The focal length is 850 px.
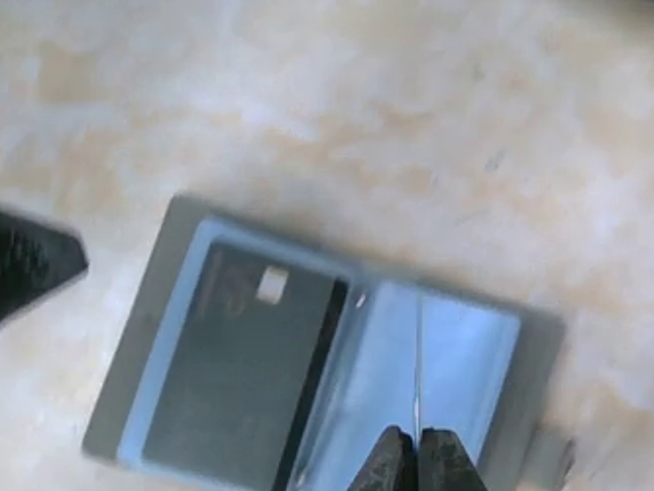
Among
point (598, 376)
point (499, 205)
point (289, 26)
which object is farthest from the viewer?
point (289, 26)

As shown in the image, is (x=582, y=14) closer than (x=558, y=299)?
No

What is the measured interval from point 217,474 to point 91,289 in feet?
0.334

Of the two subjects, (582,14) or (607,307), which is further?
(582,14)

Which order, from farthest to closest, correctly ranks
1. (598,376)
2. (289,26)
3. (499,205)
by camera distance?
(289,26) → (499,205) → (598,376)

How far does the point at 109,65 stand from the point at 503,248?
0.187m

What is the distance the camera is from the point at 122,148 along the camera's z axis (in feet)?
1.233

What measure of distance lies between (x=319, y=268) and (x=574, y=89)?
0.122m

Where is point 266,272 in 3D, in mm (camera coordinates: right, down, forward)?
(-21, 10, 322)

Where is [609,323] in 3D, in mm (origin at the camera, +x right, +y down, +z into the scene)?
(107, 29, 308)

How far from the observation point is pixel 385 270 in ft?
1.099

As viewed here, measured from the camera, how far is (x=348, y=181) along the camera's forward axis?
34.7 cm

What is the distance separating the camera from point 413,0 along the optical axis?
1.168 ft

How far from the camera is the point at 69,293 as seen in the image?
369 millimetres

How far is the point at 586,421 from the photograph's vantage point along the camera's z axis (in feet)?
0.995

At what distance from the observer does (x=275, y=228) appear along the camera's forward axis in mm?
351

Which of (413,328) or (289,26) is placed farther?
(289,26)

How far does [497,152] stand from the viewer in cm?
33.3

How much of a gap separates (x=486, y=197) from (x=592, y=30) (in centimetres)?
7.9

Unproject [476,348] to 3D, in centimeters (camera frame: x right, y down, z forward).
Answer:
(5.3, 3.6, 29.5)

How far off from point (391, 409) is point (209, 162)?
12.9cm

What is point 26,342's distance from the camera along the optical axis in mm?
369

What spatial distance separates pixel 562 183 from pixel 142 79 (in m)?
0.182
